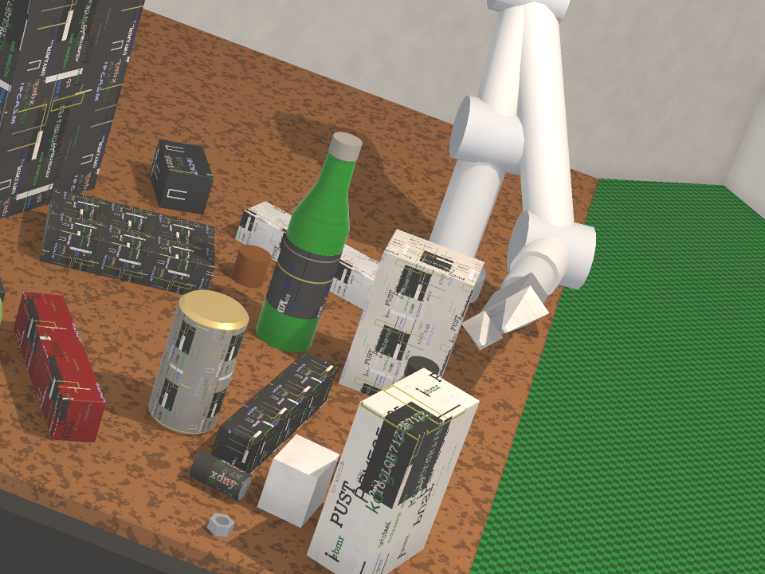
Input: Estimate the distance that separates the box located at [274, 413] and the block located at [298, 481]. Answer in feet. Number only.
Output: 0.4
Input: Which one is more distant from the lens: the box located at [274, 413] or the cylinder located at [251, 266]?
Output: cylinder
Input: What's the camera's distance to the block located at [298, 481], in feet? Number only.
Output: 5.9
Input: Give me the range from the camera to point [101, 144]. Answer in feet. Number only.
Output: 7.4
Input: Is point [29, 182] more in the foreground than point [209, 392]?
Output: no
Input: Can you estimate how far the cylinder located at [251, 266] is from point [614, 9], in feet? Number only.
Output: 10.4
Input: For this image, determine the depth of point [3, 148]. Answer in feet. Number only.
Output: 6.9
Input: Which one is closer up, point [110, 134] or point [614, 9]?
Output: point [110, 134]
